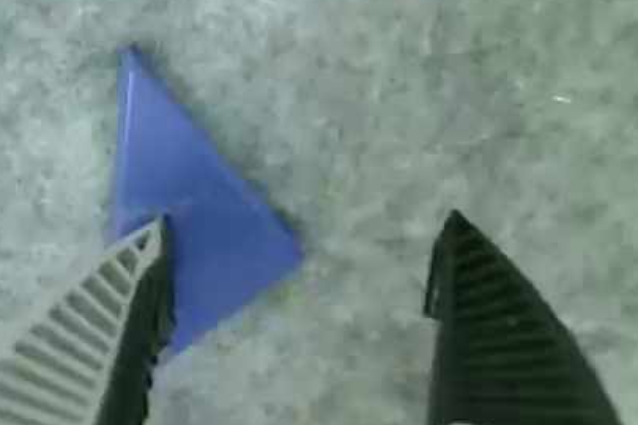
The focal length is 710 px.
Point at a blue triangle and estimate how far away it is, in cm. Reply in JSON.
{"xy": [233, 247], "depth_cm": 12.3}
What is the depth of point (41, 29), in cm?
11.1
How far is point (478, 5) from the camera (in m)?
0.121
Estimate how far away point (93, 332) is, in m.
0.096
